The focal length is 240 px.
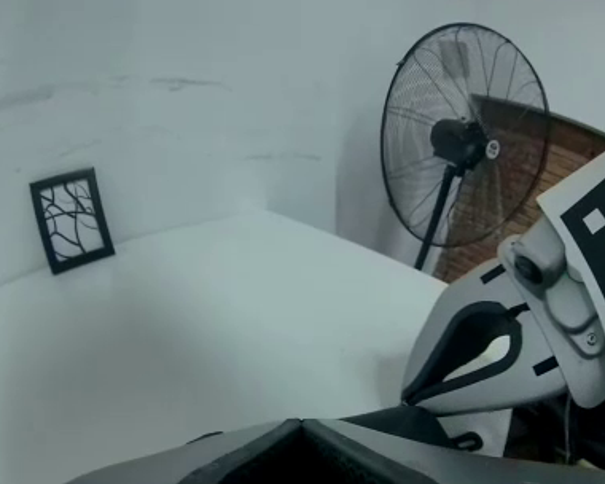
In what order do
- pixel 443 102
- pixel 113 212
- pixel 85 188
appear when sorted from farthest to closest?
pixel 443 102, pixel 113 212, pixel 85 188

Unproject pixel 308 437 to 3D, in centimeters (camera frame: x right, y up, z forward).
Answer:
(0.3, -8.1, 7.9)

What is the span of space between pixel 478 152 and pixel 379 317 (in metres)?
0.784

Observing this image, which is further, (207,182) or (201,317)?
(207,182)

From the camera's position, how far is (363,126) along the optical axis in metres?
0.845

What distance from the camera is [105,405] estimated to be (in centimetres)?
12.7

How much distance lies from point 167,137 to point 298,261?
13.46 inches

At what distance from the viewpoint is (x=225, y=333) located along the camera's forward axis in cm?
22.2

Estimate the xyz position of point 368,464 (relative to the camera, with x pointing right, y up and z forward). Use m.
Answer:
(0.021, -0.064, 0.050)

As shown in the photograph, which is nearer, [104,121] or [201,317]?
[201,317]

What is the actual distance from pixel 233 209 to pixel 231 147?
5.54 inches

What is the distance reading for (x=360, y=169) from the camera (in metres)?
0.907

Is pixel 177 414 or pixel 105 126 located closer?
pixel 177 414

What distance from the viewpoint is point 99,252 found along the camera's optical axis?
33.5 cm

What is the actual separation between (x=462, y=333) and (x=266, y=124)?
1.912ft

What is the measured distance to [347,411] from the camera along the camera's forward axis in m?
0.154

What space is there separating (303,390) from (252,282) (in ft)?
0.570

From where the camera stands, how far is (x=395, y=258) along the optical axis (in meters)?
1.443

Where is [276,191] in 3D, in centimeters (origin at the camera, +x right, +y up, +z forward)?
(-6.9, 13.5, 65.3)

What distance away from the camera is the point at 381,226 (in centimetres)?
118.2

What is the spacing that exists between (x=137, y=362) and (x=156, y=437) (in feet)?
0.261

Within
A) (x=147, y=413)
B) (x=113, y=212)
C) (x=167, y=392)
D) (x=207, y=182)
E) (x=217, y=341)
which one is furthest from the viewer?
(x=207, y=182)

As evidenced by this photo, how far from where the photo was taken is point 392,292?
1.073ft
